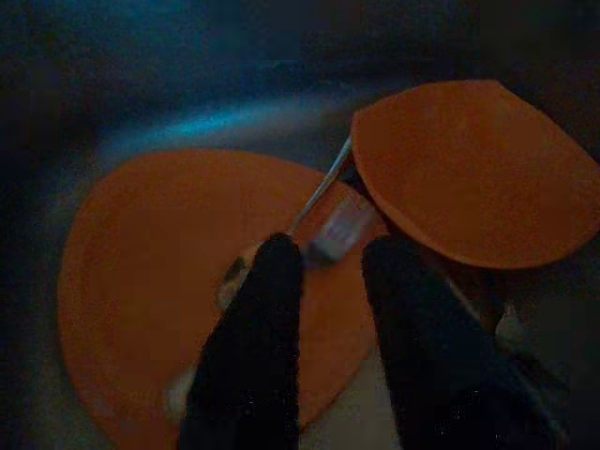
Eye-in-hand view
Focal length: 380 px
Prompt: Would you say the spot at (129, 196) lies more than 20 cm from where the camera is?
[A] No [B] Yes
Response: B

Prompt: I'd like the distance from the camera to the spot at (352, 131).
[A] 29.2 cm [B] 9.8 cm [C] 16.9 cm [D] 5.7 cm
Response: A

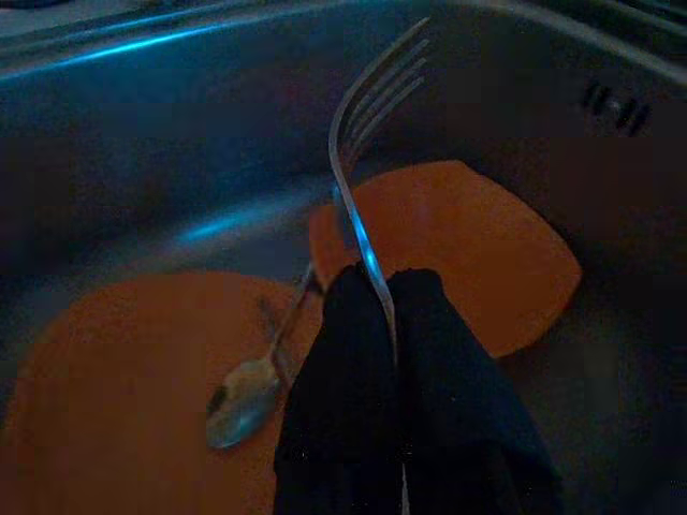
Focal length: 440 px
Prompt: Would you say the spot at (116, 35) lies more than 60 cm from where the camera is?
[A] Yes [B] No
Response: B

Prompt: I'd like the distance from the camera to the spot at (344, 305).
[A] 7.9 cm [B] 2.2 cm [C] 3.4 cm [D] 5.2 cm
Response: A

